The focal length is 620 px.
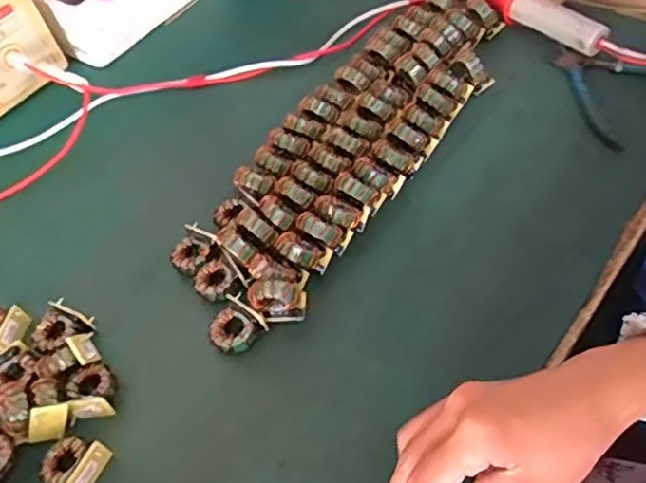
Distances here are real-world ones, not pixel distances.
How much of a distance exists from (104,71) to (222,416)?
0.448 metres

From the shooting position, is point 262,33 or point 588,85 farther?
point 262,33

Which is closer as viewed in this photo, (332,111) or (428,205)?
(428,205)

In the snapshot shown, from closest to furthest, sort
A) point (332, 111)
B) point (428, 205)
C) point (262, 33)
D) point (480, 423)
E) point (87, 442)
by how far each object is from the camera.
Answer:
point (480, 423), point (87, 442), point (428, 205), point (332, 111), point (262, 33)

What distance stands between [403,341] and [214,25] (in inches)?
19.11

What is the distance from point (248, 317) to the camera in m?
0.459

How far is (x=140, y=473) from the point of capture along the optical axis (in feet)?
1.365

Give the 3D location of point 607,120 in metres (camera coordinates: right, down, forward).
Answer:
(0.250, -0.107, 0.537)

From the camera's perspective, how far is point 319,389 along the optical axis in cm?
43.7

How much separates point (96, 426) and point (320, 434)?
158 millimetres

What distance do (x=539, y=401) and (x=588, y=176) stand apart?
0.852ft

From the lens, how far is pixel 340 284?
482 mm

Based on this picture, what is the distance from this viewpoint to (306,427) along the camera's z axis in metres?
0.423

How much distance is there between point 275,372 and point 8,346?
0.202 metres

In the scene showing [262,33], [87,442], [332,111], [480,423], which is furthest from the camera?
[262,33]

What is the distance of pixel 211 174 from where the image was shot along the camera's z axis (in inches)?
22.47

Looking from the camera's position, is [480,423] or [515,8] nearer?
[480,423]

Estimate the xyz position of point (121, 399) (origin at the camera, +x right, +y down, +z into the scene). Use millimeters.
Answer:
(-144, 114, 448)

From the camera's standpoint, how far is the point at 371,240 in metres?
0.508

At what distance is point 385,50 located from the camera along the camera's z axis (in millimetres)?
607

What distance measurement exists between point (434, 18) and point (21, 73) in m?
0.421

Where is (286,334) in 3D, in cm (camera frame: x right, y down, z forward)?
(-2.7, 6.9, 46.2)

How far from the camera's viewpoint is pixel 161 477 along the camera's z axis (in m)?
0.412
